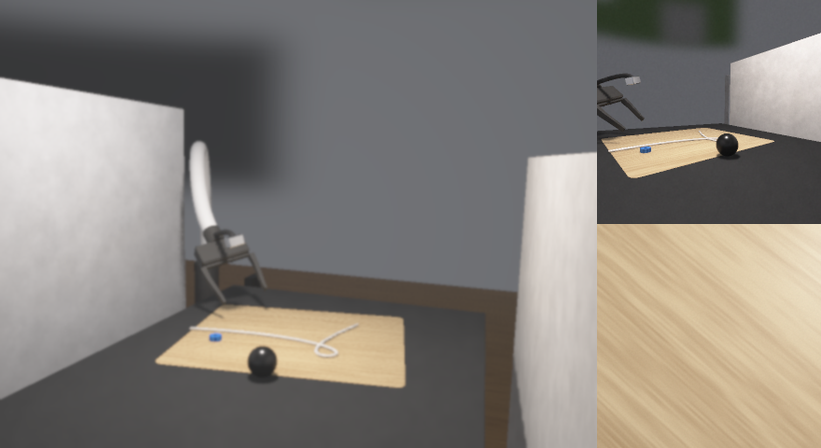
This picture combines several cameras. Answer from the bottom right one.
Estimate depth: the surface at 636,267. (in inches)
The camera is 8.1 in from the surface at 636,267.

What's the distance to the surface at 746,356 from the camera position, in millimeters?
Looks like 192 mm.

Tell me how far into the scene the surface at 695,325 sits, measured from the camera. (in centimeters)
I'd estimate 19.8 cm.

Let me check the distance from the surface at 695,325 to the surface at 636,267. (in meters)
Straight line: 0.036 m.

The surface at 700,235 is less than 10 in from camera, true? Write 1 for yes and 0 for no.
1

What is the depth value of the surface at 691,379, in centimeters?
19.5 cm from the camera.

